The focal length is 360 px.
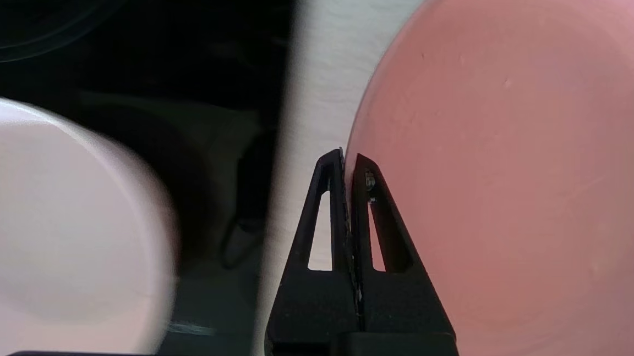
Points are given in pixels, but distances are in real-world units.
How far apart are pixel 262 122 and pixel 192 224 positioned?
64 mm

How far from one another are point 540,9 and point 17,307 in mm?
304

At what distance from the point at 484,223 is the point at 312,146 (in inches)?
3.69

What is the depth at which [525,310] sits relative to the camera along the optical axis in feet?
0.62

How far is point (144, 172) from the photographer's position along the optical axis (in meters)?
0.18

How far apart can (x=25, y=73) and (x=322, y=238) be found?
0.17 m

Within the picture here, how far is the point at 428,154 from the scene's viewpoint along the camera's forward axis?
17.4 centimetres

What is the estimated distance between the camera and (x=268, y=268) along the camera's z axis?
0.19 meters

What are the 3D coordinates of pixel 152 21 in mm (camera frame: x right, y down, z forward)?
(-77, -74, 167)

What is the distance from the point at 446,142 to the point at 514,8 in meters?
0.07

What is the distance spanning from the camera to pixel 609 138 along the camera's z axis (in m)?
0.19

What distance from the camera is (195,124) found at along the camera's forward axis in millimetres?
177

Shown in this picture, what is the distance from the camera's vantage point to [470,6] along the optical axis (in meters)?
0.16

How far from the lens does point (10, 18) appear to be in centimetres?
16.4

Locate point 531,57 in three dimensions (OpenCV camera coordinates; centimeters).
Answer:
(10.4, -5.9, 17.6)

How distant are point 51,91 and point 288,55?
116 mm

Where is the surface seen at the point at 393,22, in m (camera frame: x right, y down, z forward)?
(0.037, -0.075, 0.174)

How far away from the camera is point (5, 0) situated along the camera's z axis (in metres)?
0.16
